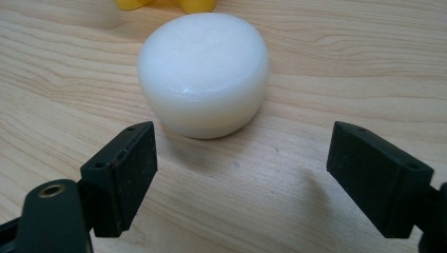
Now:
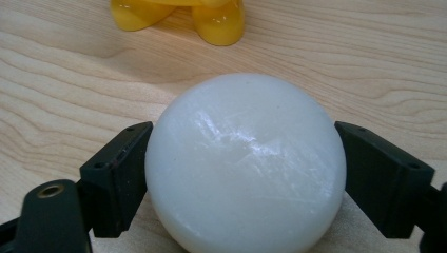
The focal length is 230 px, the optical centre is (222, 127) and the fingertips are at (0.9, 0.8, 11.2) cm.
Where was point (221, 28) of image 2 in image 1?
[197, 1]
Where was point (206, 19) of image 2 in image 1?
out of view
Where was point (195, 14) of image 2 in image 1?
out of view
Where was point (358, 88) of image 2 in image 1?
[301, 36]
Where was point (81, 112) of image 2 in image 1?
[92, 64]
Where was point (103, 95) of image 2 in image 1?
[108, 52]
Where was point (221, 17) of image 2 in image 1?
out of view
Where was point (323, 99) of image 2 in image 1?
[273, 45]
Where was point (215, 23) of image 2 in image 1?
out of view
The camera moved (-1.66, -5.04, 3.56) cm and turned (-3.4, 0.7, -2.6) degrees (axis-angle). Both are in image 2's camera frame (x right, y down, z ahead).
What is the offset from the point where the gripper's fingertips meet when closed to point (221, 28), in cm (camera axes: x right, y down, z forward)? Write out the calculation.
In image 1: (197, 1)
Lens distortion: small
Without the rotation = (197, 1) rotated by (3.4, -0.7, 2.6) degrees = (199, -19)
Shift in y = -19 - 28 = -47 px
Pixels from centre = -19 - 127 = -146 px
Depth = (focal length · move down - pixels from centre · move ahead) / shift = (230 · (-5.04) - (-146) · 3.56) / (-47) = (-1159.2 - (-519.76)) / (-47) = -639.44 / (-47) = 13.6 cm
Right of the camera = (x - centre x) · depth / focal length = (221 - 222) · 13.6 / 230 = -0.1 cm
Down from the camera = (y - centre y) · depth / focal length = (28 - 127) · 13.6 / 230 = -5.9 cm
From the fingertips = (right, down, depth) - fingertips = (-0.1, -5.9, 13.6) - (0.9, 0.8, 11.2) = (-1.0, -6.7, 2.4) cm
Between the fingers? no
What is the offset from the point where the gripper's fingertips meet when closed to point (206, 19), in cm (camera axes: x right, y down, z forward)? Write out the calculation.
In image 1: out of view, so can't triangulate
Depth by eye ≈ 13.3 cm
Right of the camera = (x - centre x) · depth / focal length = (206 - 222) · 13.3 / 230 = -0.9 cm
Down from the camera = (y - centre y) · depth / focal length = (19 - 127) · 13.3 / 230 = -6.2 cm
From the fingertips = (right, down, depth) - fingertips = (-0.9, -6.2, 13.3) - (0.9, 0.8, 11.2) = (-1.8, -7.0, 2.1) cm
Between the fingers? no
